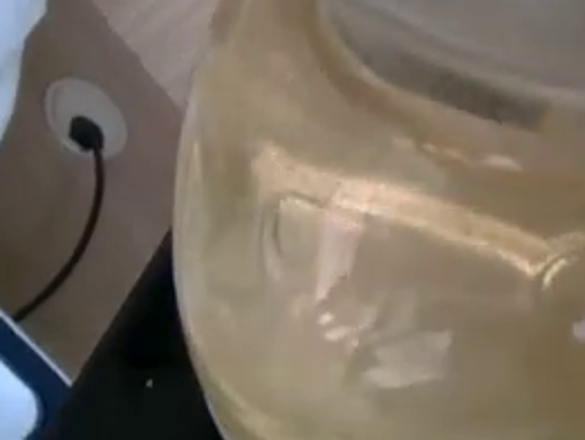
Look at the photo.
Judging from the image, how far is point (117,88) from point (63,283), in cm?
11.7 cm
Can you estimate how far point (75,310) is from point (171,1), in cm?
17.2 cm
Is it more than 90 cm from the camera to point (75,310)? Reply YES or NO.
NO
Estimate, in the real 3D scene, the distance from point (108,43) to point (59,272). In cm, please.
13.1 cm
